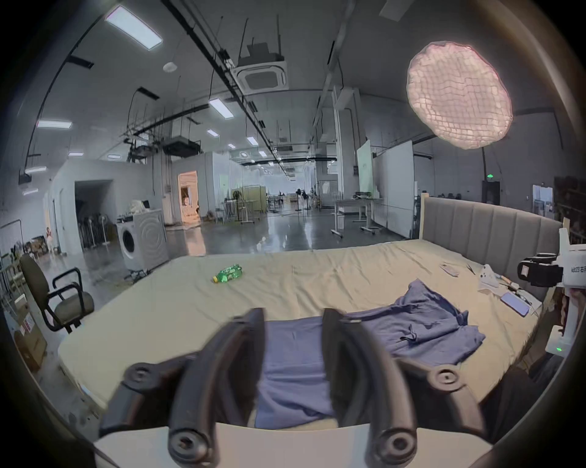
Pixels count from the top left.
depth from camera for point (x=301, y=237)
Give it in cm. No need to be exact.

It's 355cm away.

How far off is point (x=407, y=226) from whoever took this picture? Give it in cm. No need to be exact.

I'd say 275cm.

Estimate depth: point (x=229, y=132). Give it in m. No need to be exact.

Maybe 6.47m.

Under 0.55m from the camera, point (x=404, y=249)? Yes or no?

no

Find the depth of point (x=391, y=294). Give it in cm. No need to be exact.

Its depth is about 59cm.

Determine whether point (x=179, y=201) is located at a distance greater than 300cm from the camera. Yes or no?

yes

